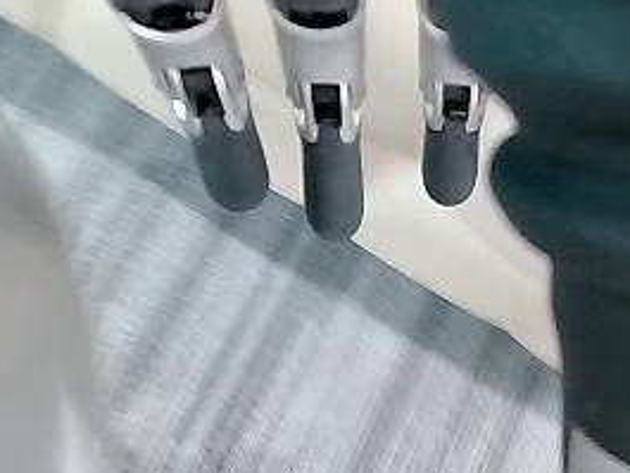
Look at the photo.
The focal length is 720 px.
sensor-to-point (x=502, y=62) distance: 6.3 cm.
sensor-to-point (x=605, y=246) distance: 6.1 cm.
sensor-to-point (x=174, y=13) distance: 13.9 cm.
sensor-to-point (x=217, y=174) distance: 18.8 cm.
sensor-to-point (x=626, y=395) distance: 6.4 cm.
